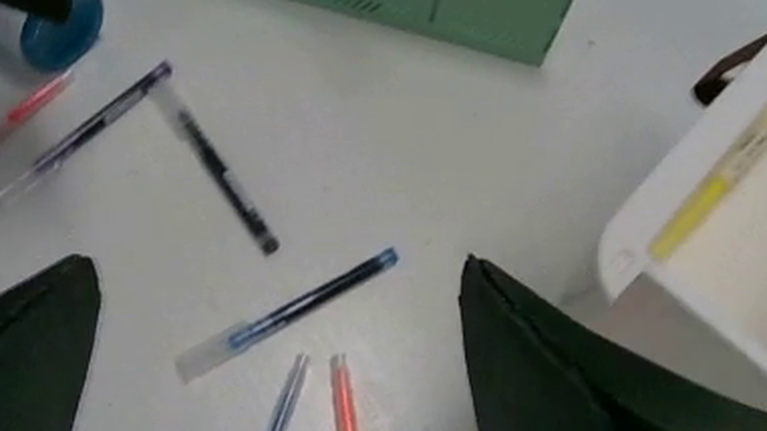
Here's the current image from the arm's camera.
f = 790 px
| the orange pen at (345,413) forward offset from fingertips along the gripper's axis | 9.3 cm |
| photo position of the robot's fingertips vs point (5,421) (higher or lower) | higher |
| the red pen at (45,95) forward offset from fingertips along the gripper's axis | 29.2 cm |
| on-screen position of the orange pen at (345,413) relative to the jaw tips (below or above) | below |
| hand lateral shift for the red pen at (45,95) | left by 17.2 cm |
